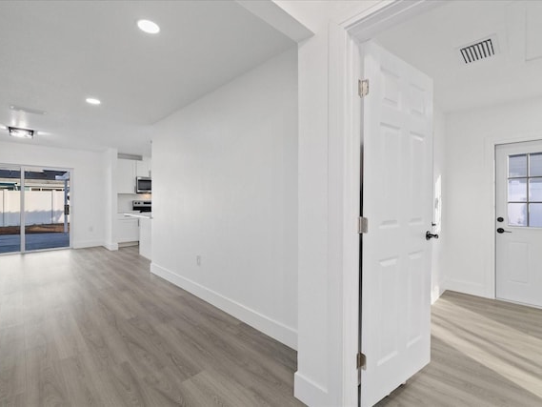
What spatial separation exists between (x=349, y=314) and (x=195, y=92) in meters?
3.01

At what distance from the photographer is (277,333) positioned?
2.41 meters

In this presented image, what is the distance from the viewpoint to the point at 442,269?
370cm

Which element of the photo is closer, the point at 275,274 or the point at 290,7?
the point at 290,7

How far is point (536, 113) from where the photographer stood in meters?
3.17

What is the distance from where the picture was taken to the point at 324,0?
1.59 metres

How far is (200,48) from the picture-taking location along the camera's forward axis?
7.69 feet

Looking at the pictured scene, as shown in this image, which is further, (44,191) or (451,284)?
(44,191)

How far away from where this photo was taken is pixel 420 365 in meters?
1.92

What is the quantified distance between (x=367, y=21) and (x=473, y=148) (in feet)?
10.5

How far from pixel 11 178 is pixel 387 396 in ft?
28.8

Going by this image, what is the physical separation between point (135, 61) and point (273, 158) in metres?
1.64

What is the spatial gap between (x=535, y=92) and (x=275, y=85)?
10.1ft

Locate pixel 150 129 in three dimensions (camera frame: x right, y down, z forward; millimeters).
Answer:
(-2228, -1370, 4953)

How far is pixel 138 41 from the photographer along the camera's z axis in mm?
2268

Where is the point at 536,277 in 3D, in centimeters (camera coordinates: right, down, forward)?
(325, 91, 319)

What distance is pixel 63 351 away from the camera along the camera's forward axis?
89.1 inches

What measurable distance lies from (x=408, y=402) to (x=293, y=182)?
5.58ft

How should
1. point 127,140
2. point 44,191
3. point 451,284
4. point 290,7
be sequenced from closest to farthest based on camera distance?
point 290,7 → point 451,284 → point 127,140 → point 44,191

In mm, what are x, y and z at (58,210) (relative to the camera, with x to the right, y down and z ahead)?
(-5853, 186, 7448)

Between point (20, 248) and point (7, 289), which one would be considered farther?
point (20, 248)

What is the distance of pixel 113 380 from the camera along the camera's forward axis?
1.89 meters

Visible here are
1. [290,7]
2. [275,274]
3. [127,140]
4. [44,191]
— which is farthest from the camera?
[44,191]
